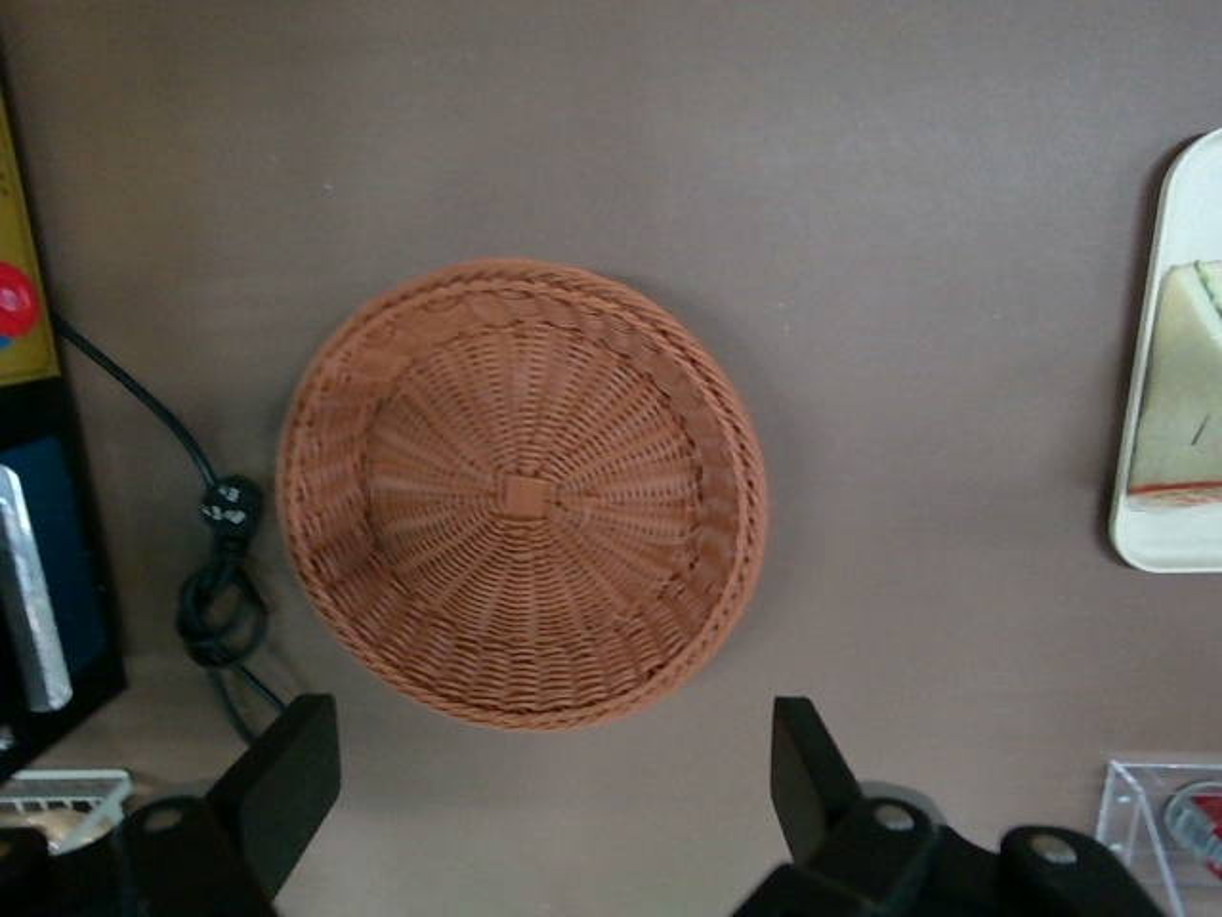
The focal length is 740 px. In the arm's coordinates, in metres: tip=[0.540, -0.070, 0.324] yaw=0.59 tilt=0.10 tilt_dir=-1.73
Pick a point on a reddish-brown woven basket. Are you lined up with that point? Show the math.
Reddish-brown woven basket: at (524, 501)
Spot straight below the gripper: (627, 433)
Gap right in the picture ~ -0.067 m
Gap up in the picture ~ -0.045 m
Picture right, in the arm's axes = (cos(yaw), sin(yaw)) = (cos(0.59), sin(0.59)) = (0.831, 0.556)
Picture up, in the arm's axes = (-sin(yaw), cos(yaw)) = (-0.556, 0.831)
Move = gap right * picture right + gap up * picture up = -0.067 * (0.831, 0.556) + (-0.045) * (-0.556, 0.831) = (-0.031, -0.075) m
Target = tip + move = (0.540, -0.070) + (-0.031, -0.075) = (0.509, -0.145) m
Length of the move = sqrt((-0.031)**2 + (-0.075)**2) = 0.081 m
Lined up (within 0.02 m)? 0.081 >= 0.02, so no
